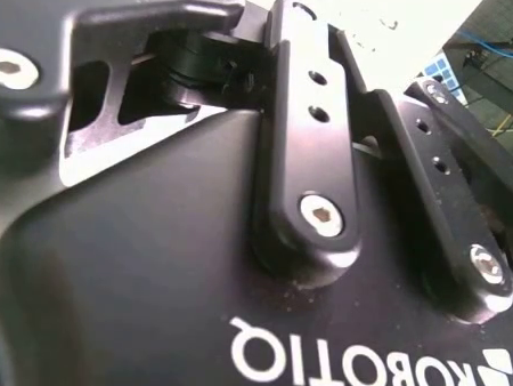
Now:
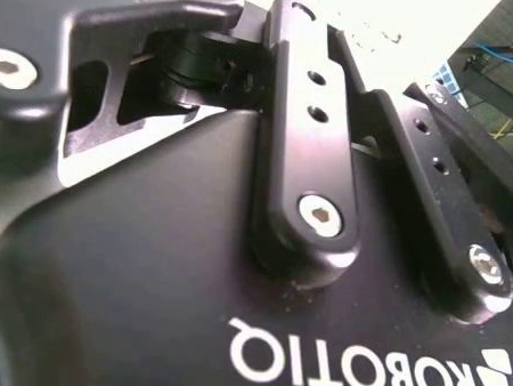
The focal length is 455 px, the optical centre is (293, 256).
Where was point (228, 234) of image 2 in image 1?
moved
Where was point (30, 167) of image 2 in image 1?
on the gripper
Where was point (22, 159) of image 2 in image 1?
on the gripper
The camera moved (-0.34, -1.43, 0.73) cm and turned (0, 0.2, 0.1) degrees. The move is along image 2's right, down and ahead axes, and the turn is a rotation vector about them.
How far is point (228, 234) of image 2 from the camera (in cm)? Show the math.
Same point in image 1: it moved, so can't triangulate
Depth by eye ~ 7.5 cm
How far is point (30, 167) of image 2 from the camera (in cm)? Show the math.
Same point in image 1: it moves with the camera, so can't triangulate
Depth by eye ~ 7.8 cm
